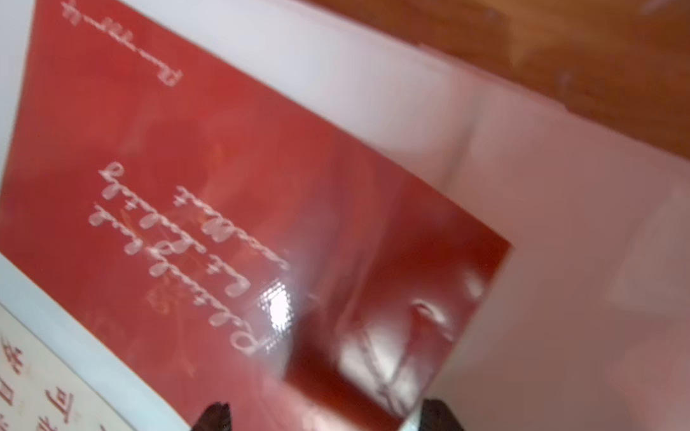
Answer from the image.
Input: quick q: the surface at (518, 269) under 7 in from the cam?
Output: yes
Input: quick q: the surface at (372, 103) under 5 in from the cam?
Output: yes
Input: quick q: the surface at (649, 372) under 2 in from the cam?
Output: no
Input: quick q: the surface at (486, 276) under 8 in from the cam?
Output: yes
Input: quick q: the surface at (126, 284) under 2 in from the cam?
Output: no
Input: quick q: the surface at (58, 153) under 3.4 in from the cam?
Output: no
